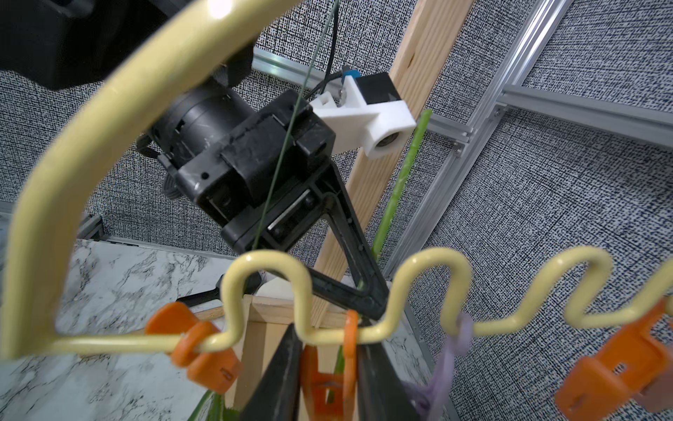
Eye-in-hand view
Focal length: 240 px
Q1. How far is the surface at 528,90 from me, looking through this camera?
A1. 39.8 cm

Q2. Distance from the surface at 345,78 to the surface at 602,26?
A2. 47.4 cm

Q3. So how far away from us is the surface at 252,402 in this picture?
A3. 6.2 cm

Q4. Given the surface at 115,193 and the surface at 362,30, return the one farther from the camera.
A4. the surface at 115,193

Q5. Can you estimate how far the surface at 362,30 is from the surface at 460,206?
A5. 38.2 cm

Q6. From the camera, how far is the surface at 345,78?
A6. 14.7 cm

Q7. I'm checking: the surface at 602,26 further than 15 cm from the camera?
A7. yes

